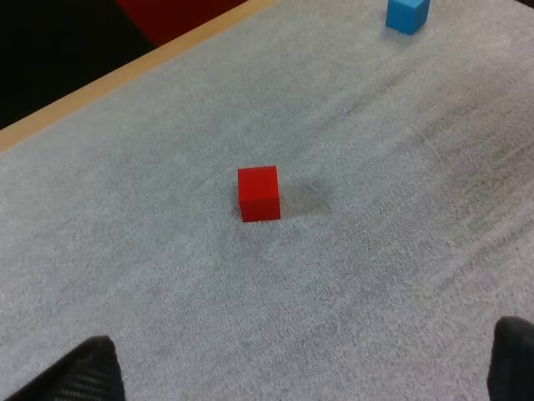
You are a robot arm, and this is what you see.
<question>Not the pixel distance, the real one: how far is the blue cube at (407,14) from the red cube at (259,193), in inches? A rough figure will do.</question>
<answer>Around 13 inches.</answer>
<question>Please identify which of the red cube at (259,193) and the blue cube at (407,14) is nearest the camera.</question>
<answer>The red cube is closer.</answer>
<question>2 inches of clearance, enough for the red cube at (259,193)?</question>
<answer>yes</answer>
